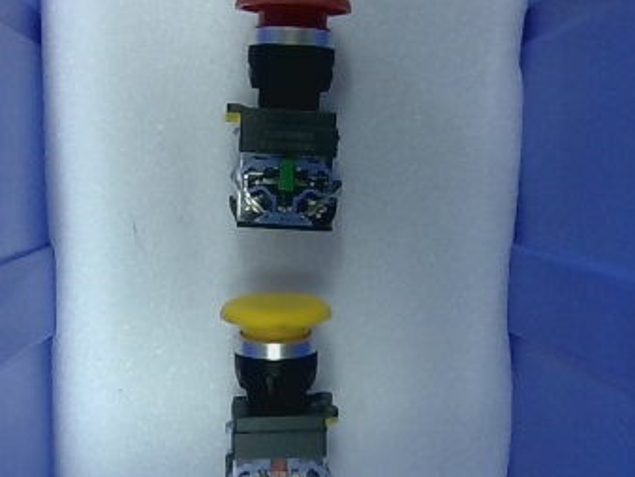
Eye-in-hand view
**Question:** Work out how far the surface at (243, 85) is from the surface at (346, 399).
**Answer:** The Euclidean distance from the surface at (243, 85) to the surface at (346, 399) measures 12.3 centimeters.

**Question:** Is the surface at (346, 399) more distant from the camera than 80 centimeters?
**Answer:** No.

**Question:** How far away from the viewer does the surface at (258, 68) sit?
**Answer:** The camera depth at the surface at (258, 68) is 29.2 centimeters.

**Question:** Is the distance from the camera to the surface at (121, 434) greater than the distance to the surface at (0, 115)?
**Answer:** Yes.

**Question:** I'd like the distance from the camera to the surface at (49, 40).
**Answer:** The surface at (49, 40) appears at a camera distance of 31.0 centimeters.

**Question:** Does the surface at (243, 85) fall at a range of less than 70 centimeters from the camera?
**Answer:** Yes.

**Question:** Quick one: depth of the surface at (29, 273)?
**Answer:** The camera depth at the surface at (29, 273) is 28.3 centimeters.

